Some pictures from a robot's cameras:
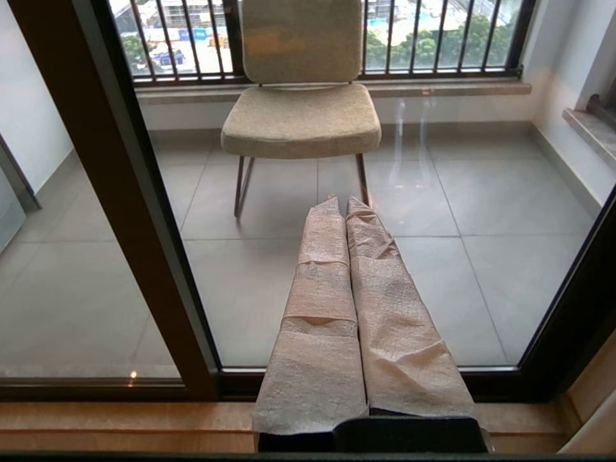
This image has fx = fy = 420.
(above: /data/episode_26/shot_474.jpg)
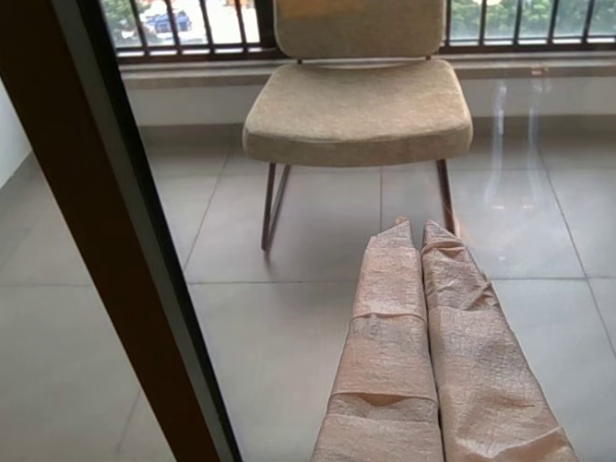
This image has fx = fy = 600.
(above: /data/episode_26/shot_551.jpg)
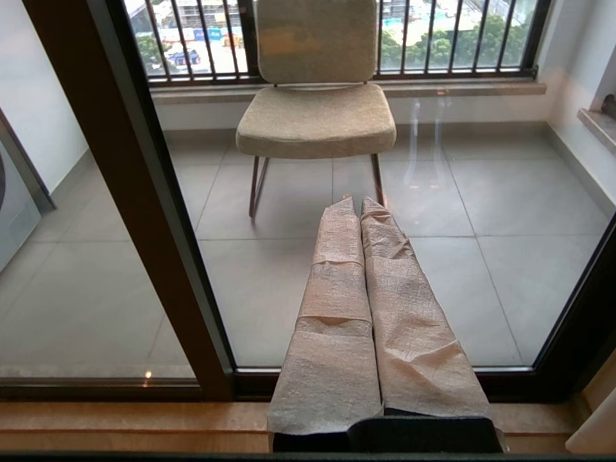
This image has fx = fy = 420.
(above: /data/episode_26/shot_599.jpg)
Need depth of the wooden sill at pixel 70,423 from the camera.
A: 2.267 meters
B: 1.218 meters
B
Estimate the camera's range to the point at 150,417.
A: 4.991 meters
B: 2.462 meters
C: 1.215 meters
C
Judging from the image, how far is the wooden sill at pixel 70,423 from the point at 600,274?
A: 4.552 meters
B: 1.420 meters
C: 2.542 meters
B
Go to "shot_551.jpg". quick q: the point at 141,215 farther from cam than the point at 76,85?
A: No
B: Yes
B
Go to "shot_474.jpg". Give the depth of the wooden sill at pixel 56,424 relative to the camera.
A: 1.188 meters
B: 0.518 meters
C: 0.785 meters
A
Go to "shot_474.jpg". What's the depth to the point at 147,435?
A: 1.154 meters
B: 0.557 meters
A
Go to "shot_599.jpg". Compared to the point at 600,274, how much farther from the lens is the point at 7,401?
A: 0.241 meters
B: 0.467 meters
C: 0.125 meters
B
